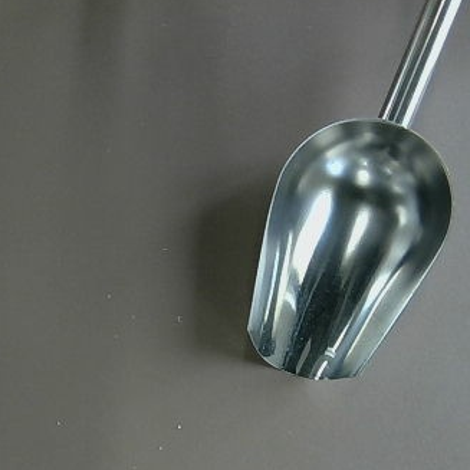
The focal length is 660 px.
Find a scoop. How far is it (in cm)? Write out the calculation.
Position in the image: (361, 204)
Endpoints: (302, 144), (450, 194)
Size in pixels = √((450 − 302)² + (194 − 144)²) = 156 px
True size ≈ 8.6 cm
Depth = focal length × true size / size in pixels = 660 × 8.6 / 156 = 36.4 cm
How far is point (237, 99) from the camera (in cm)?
41.0
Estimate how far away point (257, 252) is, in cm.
40.2
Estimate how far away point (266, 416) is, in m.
0.394
